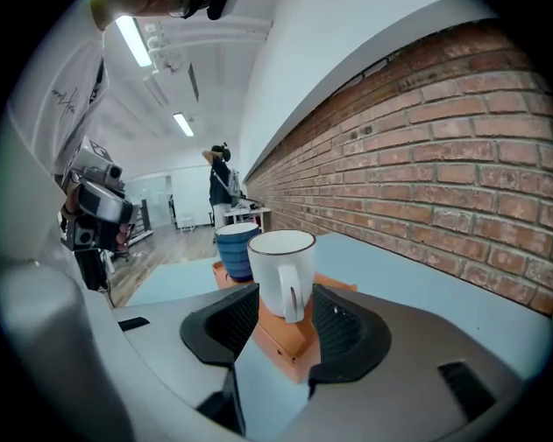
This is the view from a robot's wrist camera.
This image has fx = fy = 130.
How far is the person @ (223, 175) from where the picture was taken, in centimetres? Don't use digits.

one hundred sixty-two centimetres

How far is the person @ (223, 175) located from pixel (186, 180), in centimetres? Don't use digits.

two hundred eighty-five centimetres

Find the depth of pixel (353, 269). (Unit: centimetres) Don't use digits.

thirty-two centimetres

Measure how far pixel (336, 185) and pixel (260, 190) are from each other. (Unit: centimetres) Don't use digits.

one hundred seventy-two centimetres

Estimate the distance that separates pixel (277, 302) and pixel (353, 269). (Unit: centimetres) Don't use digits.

twenty-nine centimetres

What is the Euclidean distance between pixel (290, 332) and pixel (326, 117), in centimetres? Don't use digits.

eighty-one centimetres

